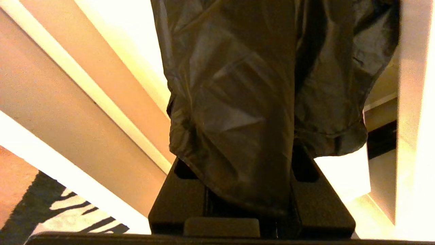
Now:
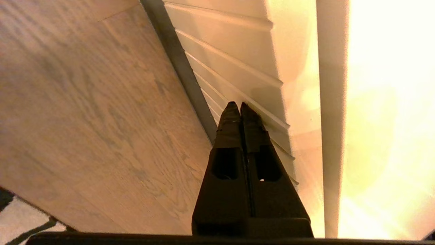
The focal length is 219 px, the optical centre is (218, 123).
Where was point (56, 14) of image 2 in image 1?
out of view
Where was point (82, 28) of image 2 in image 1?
out of view
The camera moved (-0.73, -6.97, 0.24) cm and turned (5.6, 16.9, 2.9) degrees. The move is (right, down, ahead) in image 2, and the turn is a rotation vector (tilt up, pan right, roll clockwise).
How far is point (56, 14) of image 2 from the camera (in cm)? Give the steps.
Match in image 1: out of view, so can't triangulate
Depth ≈ 37.3 cm
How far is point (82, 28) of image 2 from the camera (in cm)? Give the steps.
Match in image 1: out of view, so can't triangulate
Depth ≈ 39.6 cm
